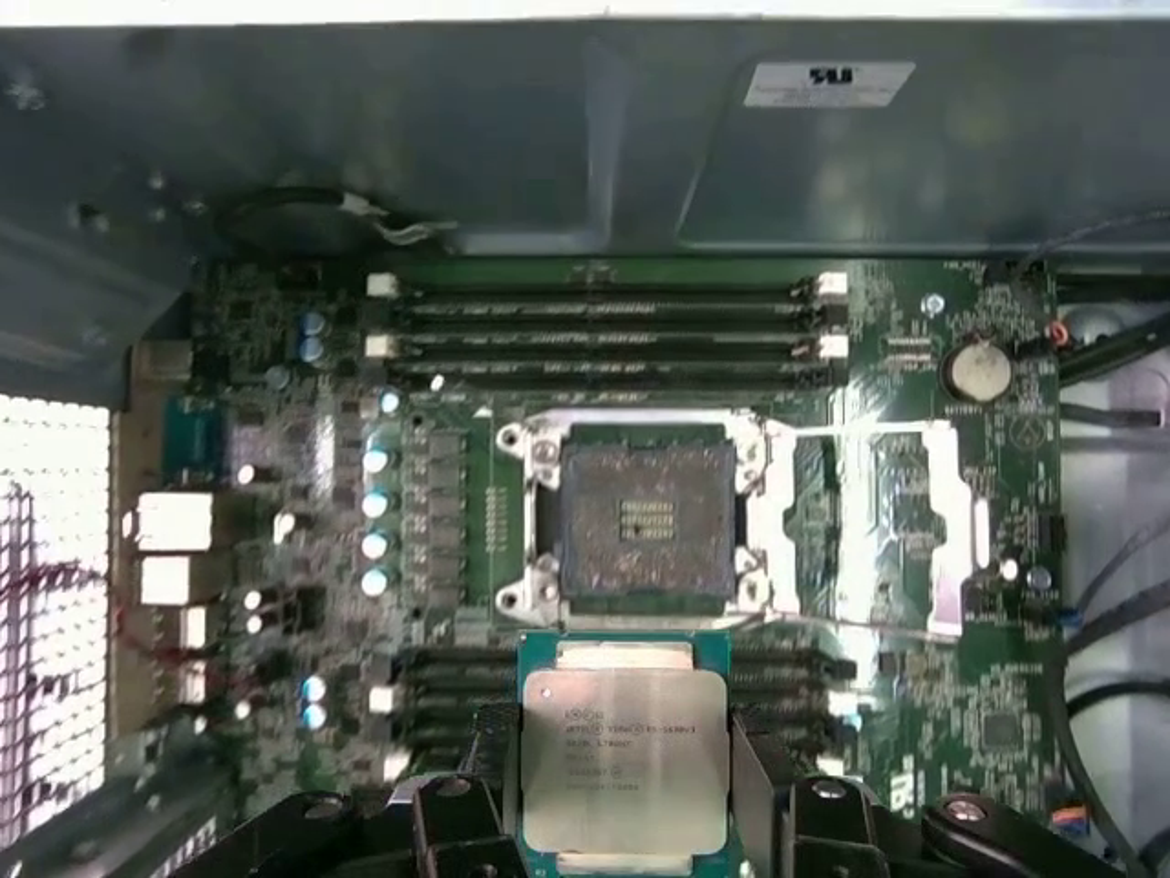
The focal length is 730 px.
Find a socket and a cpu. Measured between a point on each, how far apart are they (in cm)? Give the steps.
Socket: at (644, 518), depth: about 24.7 cm
Cpu: at (622, 754), depth: about 14.9 cm
Difference in the image plane: about 4.1 cm
Depth difference = 24.7 - 14.9 = 9.8 cm
Total distance = sqrt(difference in the image plane^2 + depth difference^2) = sqrt(4.1^2 + 9.8^2) = 10.6 cm
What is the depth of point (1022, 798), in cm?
24.6
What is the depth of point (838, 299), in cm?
23.5
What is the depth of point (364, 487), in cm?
24.9
